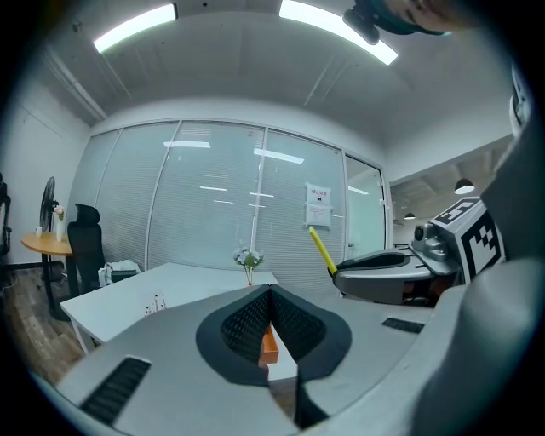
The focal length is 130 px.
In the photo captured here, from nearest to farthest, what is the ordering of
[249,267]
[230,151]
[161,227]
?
[249,267]
[161,227]
[230,151]

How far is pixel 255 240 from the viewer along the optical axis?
1232 millimetres

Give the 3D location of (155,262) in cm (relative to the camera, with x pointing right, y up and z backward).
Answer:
(-118.8, -45.8, -99.8)

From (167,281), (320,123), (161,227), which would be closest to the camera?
(167,281)

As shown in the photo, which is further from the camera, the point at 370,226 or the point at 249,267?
the point at 370,226

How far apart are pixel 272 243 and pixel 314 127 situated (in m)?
1.714

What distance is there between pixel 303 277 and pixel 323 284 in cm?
28.8

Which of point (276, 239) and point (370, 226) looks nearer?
point (276, 239)

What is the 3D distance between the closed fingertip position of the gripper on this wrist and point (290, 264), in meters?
1.266

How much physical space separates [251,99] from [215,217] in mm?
1741

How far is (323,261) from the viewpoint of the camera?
4.484 feet

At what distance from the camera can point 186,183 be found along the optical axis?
115.5 centimetres

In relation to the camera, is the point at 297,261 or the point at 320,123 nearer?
the point at 297,261

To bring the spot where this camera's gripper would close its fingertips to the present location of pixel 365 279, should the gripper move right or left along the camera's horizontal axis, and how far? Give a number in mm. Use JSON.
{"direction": "right", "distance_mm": 85}

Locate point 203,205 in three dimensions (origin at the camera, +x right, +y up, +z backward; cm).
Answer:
(-67.2, 11.9, -117.2)

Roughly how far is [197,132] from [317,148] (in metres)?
1.518

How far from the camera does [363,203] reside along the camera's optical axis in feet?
5.398

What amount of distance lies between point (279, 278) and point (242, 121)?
185.8 centimetres

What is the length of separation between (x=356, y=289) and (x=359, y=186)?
6.723 ft

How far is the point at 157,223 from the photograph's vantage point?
1048 millimetres

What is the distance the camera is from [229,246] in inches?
46.41

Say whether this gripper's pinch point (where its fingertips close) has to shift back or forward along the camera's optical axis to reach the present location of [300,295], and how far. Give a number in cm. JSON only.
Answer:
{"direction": "back", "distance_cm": 3.0}

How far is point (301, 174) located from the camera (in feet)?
4.691

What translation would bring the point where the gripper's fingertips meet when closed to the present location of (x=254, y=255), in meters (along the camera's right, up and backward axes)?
(-0.091, -0.115, -0.452)

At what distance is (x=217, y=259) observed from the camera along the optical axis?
1.140 meters

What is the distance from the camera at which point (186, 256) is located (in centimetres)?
107.9

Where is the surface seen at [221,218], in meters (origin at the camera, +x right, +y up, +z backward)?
(-0.490, -0.007, -1.194)
